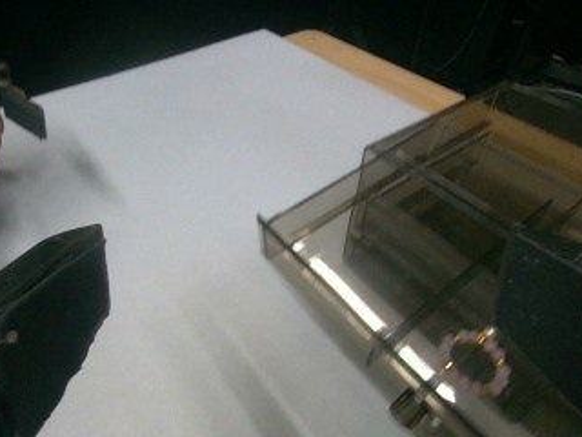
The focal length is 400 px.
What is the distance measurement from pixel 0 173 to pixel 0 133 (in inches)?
2.85

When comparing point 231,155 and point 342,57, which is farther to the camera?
point 342,57

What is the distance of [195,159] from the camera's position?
37.6cm

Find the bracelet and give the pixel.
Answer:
(473,361)

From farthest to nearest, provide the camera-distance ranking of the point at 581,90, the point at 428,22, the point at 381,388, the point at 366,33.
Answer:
the point at 581,90 → the point at 366,33 → the point at 428,22 → the point at 381,388

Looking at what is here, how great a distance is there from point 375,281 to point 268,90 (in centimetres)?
29.4

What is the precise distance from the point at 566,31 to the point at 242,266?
67.79 inches

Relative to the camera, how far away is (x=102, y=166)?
365 mm

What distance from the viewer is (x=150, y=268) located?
0.284 metres

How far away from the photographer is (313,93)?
46.8 centimetres

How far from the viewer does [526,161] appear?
28.6 centimetres

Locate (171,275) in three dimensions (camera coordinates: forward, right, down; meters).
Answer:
(0.280, -0.086, 0.042)

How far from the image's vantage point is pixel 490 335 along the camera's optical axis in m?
0.180

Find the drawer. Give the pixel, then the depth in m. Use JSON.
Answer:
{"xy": [348, 281], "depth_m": 0.283}

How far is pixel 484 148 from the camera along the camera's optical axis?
0.304 metres

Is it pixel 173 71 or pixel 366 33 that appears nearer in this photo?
pixel 173 71

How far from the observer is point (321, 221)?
8.67 inches

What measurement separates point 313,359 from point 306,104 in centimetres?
29.9

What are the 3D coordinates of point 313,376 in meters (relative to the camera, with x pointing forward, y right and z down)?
(0.235, 0.013, 0.093)
